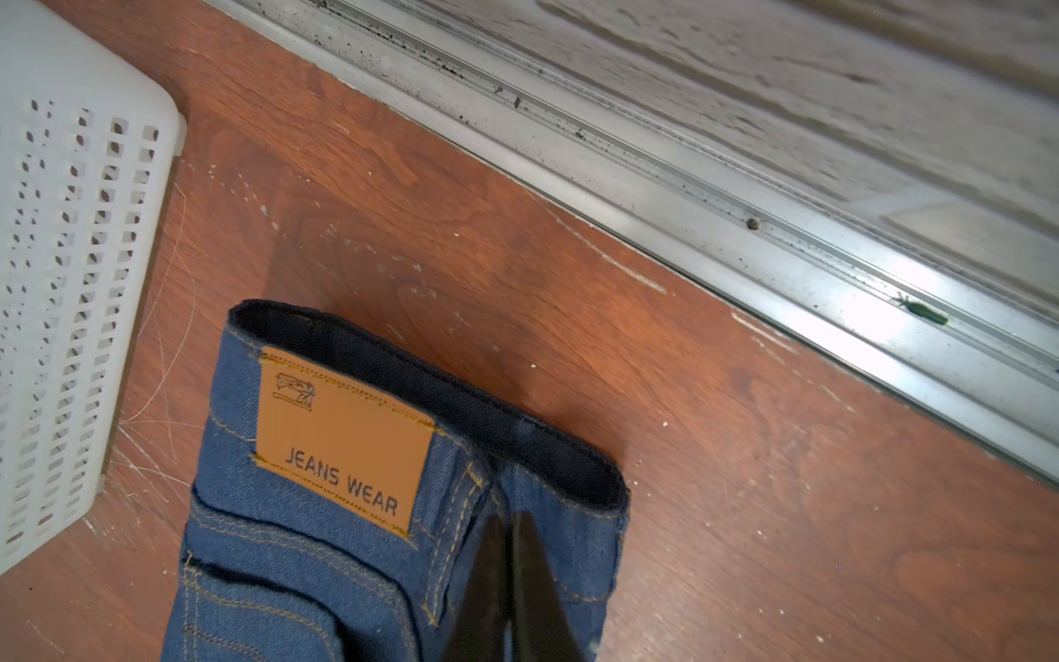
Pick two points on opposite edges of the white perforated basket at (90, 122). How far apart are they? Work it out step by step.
Physical size ≈ 26.3 cm
Opposite edges: (91, 40), (91, 502)
Apparent size = 502 − 40 = 462 px
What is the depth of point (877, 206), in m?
0.122
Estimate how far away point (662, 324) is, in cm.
14.2
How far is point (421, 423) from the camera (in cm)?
11.9
